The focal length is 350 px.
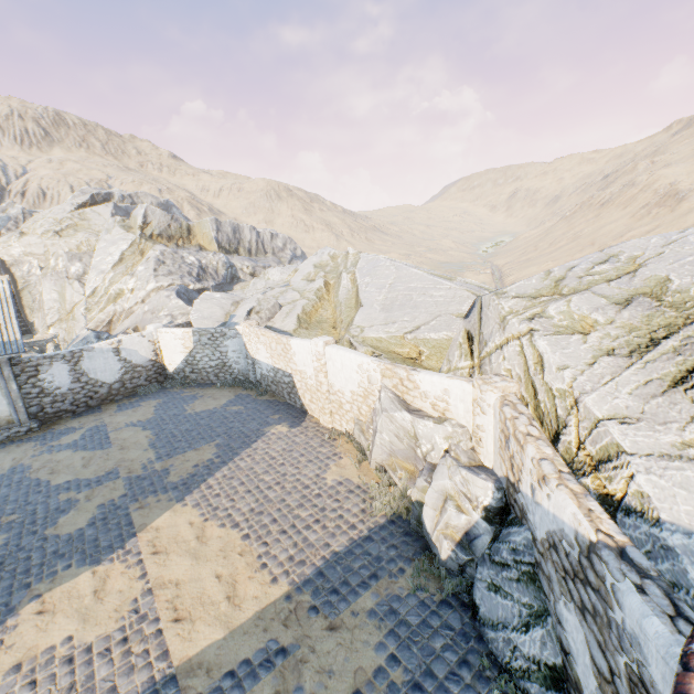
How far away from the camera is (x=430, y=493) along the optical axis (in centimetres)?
725

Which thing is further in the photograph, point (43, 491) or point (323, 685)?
point (43, 491)

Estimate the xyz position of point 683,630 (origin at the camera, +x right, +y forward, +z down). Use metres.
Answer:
(2.63, 2.78, 2.21)

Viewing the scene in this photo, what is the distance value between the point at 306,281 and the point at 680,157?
8482 cm

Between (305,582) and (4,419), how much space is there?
598 inches

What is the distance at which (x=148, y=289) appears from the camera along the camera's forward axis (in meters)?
26.3

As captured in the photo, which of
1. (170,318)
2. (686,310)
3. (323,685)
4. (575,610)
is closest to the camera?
(575,610)

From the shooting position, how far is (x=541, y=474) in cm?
493

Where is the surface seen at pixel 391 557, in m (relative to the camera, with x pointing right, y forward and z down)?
(0.90, 7.22, 4.30)

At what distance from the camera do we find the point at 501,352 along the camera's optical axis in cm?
856

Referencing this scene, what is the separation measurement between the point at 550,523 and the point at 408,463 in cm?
473

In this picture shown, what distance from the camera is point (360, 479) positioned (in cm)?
974

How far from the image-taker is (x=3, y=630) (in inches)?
254

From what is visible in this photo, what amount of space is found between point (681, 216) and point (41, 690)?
64773mm

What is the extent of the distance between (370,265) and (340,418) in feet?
36.3

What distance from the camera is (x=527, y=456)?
5400 mm

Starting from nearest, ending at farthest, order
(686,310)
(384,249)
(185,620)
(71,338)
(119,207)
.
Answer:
(185,620)
(686,310)
(71,338)
(119,207)
(384,249)

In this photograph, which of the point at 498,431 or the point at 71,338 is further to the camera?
the point at 71,338

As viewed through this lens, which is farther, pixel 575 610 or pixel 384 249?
pixel 384 249

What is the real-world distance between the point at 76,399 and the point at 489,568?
59.8ft

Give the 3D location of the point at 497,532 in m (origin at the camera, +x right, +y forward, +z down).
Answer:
(2.67, 6.31, 3.30)

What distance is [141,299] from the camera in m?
26.2

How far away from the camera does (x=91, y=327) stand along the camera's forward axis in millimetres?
27879
